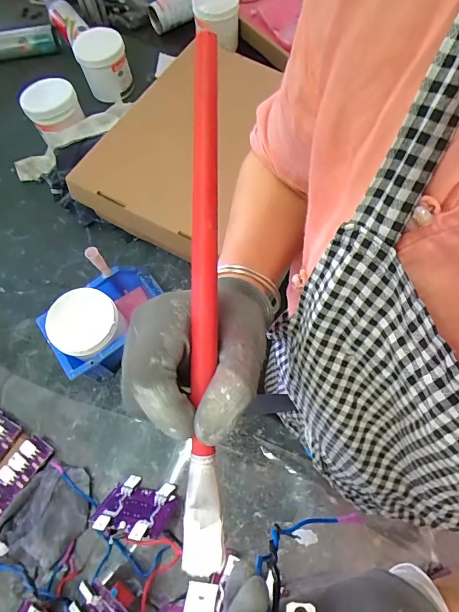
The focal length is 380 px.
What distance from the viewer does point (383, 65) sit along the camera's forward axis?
0.178 m

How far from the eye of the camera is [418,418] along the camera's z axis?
213mm

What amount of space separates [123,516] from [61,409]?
7.56 inches

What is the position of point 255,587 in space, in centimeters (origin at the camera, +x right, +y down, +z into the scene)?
(1.4, 15.6, 21.2)

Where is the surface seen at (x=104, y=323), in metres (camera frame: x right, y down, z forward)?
(-0.170, 0.023, 0.521)

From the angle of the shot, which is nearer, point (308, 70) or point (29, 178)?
point (308, 70)

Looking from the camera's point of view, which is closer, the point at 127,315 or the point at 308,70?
the point at 308,70

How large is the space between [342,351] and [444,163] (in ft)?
0.403

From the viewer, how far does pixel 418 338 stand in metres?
0.191

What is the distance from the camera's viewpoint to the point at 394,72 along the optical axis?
0.176 m

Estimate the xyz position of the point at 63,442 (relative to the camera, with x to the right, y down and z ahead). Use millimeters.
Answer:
(-248, 203, 569)

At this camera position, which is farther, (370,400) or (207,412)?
(370,400)

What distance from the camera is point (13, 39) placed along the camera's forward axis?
85.7 cm

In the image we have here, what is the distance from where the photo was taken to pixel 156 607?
47.3 cm

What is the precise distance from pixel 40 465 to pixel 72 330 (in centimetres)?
20.3

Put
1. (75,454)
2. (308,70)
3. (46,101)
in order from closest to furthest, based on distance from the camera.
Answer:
(308,70), (75,454), (46,101)

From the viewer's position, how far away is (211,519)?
0.672 feet

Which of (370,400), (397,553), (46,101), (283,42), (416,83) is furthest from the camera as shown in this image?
(283,42)

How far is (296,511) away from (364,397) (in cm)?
33.5

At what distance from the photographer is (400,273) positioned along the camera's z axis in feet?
0.614

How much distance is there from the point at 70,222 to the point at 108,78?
321mm

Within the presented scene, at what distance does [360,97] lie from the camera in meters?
0.191

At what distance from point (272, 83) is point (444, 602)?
961mm
